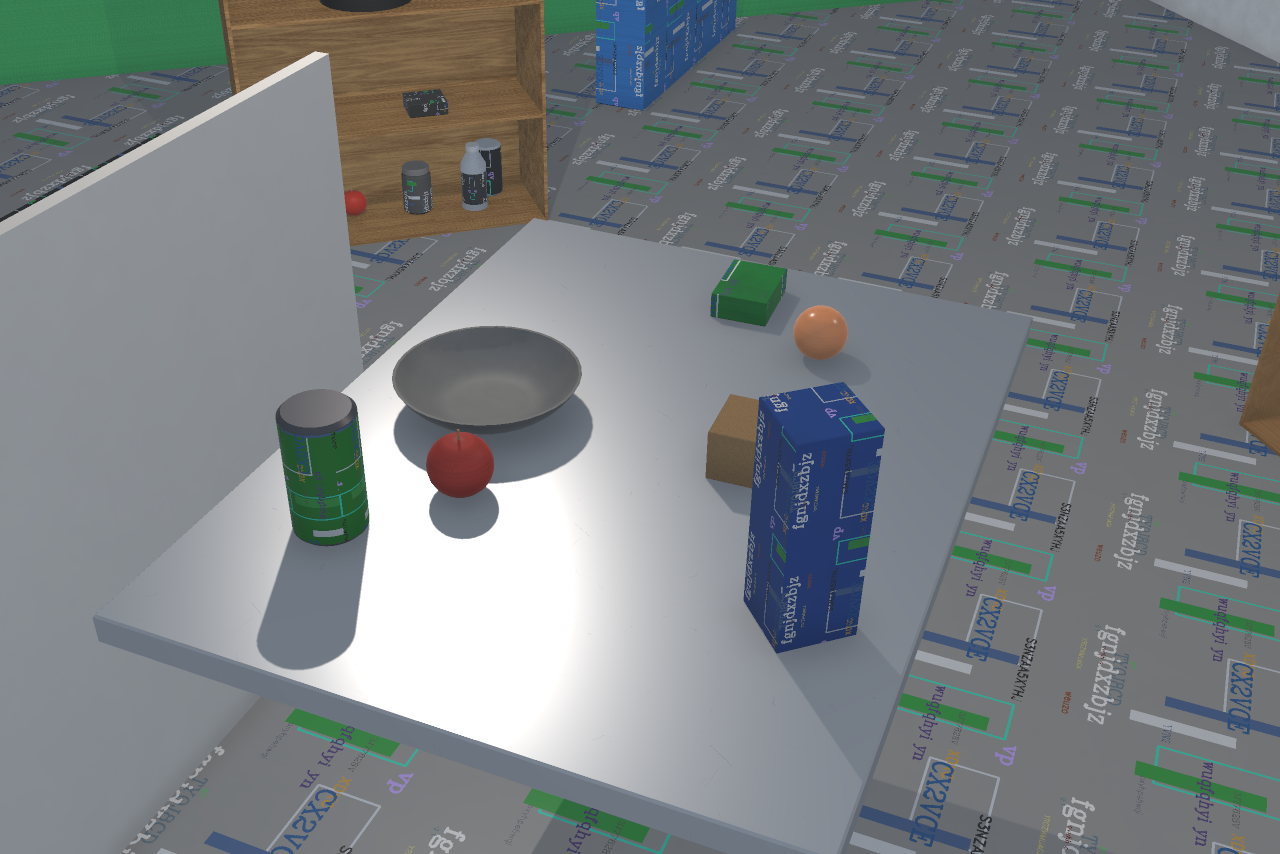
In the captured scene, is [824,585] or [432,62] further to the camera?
[432,62]

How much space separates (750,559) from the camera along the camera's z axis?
1.10 m

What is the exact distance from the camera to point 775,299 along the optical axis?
5.036 feet

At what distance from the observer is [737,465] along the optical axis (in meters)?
1.26

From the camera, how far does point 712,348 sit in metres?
1.47

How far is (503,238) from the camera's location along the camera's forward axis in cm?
312.0

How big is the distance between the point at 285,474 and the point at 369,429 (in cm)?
18.3

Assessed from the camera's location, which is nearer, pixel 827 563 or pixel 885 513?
pixel 827 563

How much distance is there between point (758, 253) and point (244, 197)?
1.62 m

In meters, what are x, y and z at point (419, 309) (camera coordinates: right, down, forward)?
(-0.450, -0.240, 2.845)

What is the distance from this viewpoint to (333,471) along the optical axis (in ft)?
3.75

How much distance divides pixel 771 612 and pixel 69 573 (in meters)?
0.83

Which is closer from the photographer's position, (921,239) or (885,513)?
(885,513)

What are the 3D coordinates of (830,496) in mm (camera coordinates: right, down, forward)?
(139, 51, 1014)

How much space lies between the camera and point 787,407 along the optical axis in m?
1.01

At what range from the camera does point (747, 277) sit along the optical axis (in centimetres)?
154.4

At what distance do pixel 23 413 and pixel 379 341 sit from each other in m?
1.36
